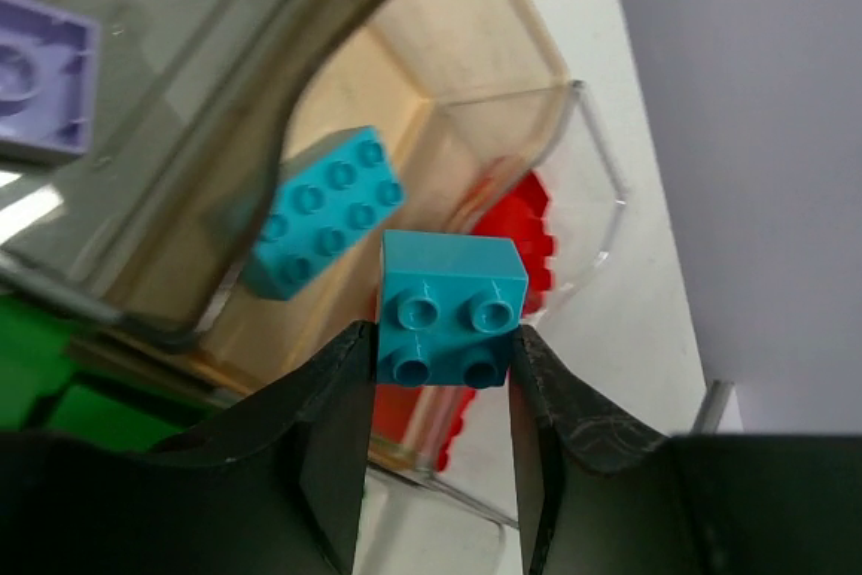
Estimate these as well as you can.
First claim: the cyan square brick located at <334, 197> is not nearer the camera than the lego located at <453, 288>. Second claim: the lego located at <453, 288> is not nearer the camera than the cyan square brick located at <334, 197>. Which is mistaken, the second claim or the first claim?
the second claim
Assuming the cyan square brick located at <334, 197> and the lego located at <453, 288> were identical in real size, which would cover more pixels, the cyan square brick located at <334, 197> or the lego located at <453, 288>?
the lego
